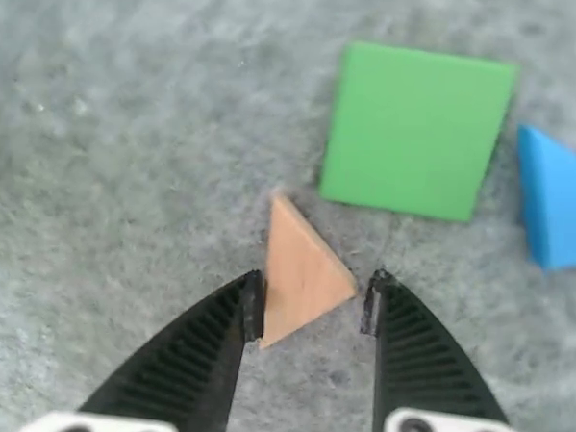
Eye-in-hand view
1. What depth would a depth sensor at the camera report for the surface at (322, 200)?
around 11.3 cm
2. How do the surface at (104, 300) and the surface at (64, 122) compare, which is closer to the camera?
the surface at (64, 122)
3. Compute the norm of the vector from the surface at (214, 129) to the surface at (64, 122).
around 3.9 cm
4. Tell me the distance between the camera and the surface at (413, 349).
around 9.6 cm
5. Straight-line distance, the surface at (413, 349) to the surface at (146, 87)?
around 8.8 cm
